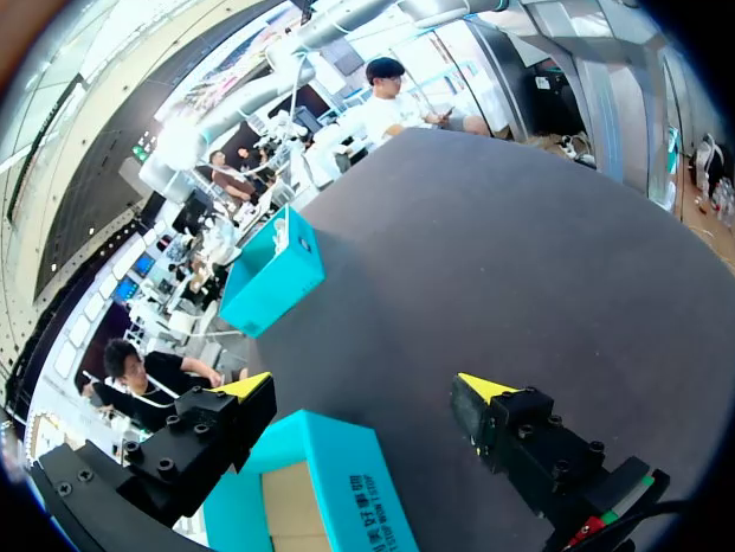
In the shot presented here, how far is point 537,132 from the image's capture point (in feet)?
5.015

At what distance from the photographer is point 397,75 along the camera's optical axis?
3.770ft

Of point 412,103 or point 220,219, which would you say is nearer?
point 220,219

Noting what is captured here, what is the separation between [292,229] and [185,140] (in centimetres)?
46.0

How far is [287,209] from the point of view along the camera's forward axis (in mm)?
797

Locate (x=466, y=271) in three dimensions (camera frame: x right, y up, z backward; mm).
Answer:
(170, 8, -406)

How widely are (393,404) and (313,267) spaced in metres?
0.401

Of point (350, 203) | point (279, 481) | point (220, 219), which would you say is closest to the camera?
point (279, 481)

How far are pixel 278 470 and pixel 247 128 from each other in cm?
584.7

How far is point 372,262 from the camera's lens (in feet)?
1.892

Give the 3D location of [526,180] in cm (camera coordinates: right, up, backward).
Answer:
(34.3, 20.9, -43.6)

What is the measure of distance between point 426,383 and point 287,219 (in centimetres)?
59.7

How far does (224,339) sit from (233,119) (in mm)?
2762

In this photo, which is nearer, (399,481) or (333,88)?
(399,481)

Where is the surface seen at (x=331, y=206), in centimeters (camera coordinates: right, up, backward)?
(-13.8, 27.1, -94.8)

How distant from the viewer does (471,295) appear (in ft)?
1.222

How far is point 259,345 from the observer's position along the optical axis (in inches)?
25.76

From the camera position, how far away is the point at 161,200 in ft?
13.875

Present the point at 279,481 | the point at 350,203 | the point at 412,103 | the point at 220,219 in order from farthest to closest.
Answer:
1. the point at 412,103
2. the point at 350,203
3. the point at 220,219
4. the point at 279,481

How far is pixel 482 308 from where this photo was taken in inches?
13.70

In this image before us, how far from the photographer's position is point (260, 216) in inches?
79.87

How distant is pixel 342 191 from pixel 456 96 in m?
1.831

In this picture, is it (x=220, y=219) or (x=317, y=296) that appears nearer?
(x=317, y=296)
